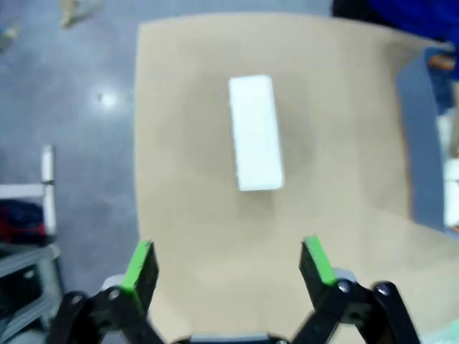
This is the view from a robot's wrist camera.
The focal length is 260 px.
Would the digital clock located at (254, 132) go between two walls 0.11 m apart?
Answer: yep
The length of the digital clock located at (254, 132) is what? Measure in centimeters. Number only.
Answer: 13.4
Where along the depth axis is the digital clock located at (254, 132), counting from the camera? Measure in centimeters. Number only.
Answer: 28.5
